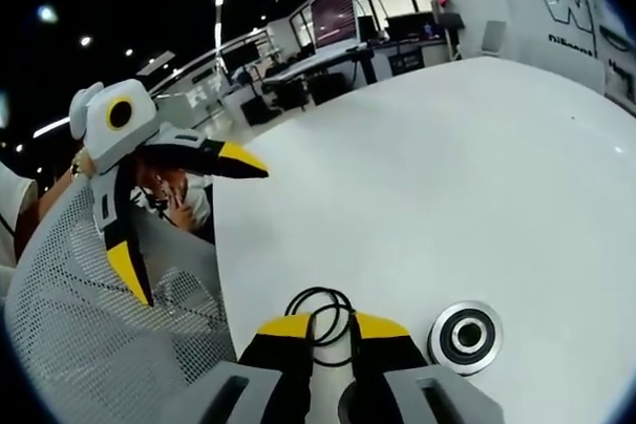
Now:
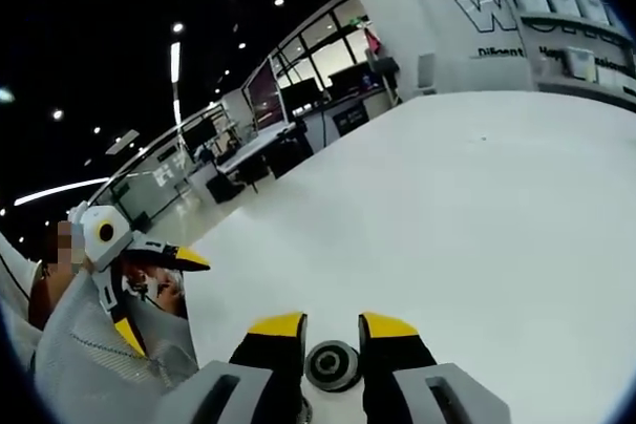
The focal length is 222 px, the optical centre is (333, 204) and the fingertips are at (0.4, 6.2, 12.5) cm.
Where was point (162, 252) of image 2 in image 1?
[198, 148]
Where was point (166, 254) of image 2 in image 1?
[203, 151]
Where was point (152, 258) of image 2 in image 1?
[181, 158]
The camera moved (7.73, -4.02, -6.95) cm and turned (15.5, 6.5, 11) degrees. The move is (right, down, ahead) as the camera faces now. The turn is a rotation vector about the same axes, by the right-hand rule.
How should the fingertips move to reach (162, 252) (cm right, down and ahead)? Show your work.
Same point in image 1: (198, 148)
Lens distortion: too large to triangulate
Estimated depth ≈ 21.9 cm
Right of the camera ≈ -22.0 cm
Down from the camera ≈ 6.1 cm
From the fingertips = (right, down, depth) - fingertips = (-22.0, 6.1, 21.9) - (0.4, 6.2, 12.5) = (-22.4, -0.1, 9.4) cm
Is that point where the fingertips would close? no
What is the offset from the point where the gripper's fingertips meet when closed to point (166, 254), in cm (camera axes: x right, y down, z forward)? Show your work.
Same point in image 1: (203, 151)
Lens distortion: too large to triangulate
Estimated depth ≈ 22.0 cm
Right of the camera ≈ -21.3 cm
Down from the camera ≈ 6.3 cm
From the fingertips = (right, down, depth) - fingertips = (-21.3, 6.3, 22.0) - (0.4, 6.2, 12.5) = (-21.7, 0.1, 9.5) cm
Is that point where the fingertips would close? no
